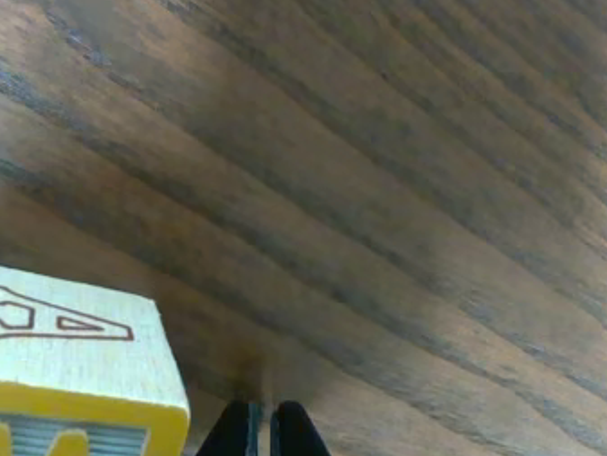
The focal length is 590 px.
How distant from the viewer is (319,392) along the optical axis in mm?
103

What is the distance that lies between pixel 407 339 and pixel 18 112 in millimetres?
74

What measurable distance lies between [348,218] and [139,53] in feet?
0.13

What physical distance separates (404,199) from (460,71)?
2.2 cm

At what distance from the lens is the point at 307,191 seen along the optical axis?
0.09m

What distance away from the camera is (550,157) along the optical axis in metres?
0.11

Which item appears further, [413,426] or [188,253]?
[413,426]

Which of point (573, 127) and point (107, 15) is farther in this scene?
point (573, 127)

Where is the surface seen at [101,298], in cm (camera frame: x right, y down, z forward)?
(-2.8, 1.0, 7.8)

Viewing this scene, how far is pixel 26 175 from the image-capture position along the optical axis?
0.07 m

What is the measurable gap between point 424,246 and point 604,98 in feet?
0.14

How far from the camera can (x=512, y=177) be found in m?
0.10

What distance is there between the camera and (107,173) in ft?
0.26

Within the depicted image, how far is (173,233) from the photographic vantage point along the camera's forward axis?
0.280ft

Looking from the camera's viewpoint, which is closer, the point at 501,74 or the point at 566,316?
the point at 501,74

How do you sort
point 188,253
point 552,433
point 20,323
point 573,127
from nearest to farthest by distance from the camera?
point 20,323 < point 188,253 < point 573,127 < point 552,433

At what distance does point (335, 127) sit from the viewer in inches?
3.55

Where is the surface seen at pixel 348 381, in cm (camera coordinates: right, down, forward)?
(0.8, 2.7, 10.4)

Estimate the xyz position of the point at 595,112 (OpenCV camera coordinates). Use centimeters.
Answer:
(5.2, -2.1, 10.8)

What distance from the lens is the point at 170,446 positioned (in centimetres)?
6.1

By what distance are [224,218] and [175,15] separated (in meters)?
0.03

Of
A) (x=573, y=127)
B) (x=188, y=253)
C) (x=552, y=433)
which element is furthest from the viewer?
(x=552, y=433)

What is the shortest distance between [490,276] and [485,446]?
0.04 m
